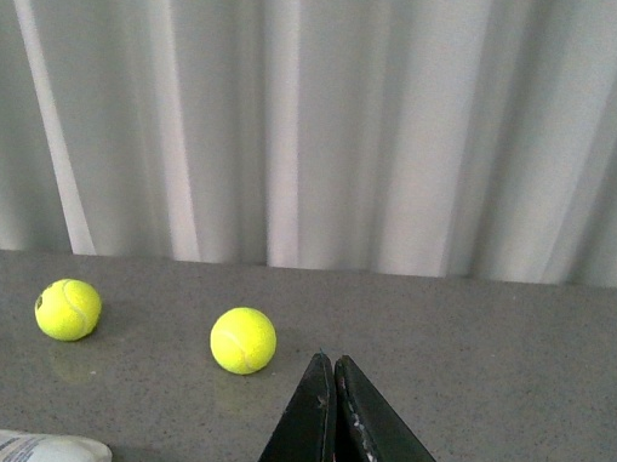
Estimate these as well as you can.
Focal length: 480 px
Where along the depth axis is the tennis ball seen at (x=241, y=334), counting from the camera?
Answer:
48.5 cm
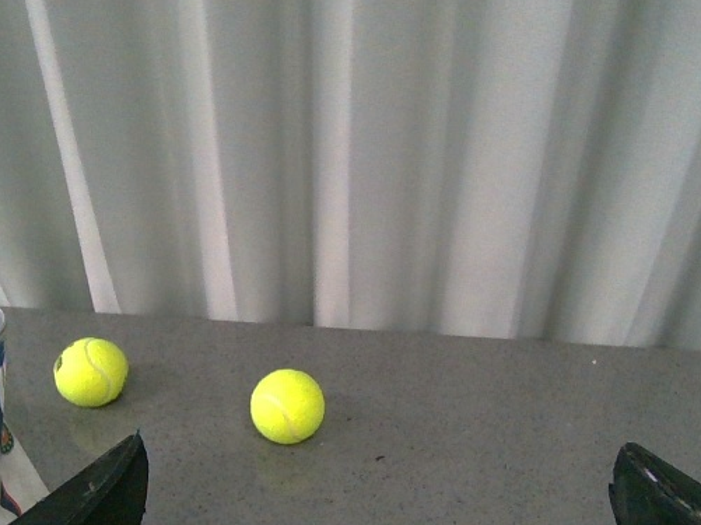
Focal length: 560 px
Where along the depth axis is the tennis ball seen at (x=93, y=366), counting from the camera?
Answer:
54.0 cm
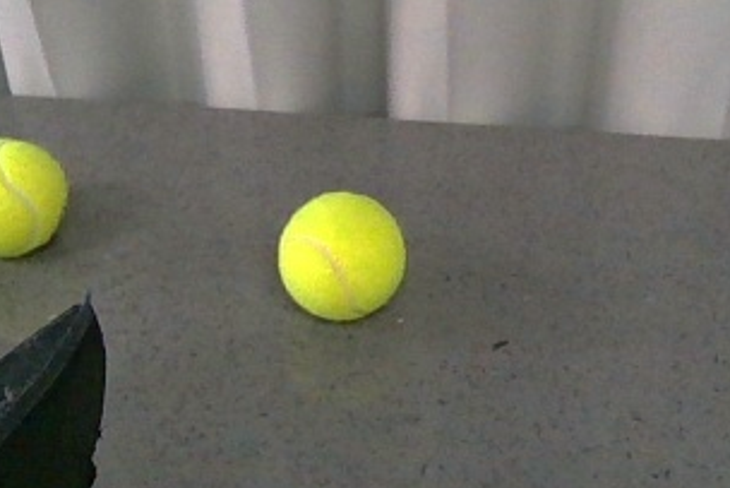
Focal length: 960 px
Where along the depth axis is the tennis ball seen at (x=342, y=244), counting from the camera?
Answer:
49.9 cm
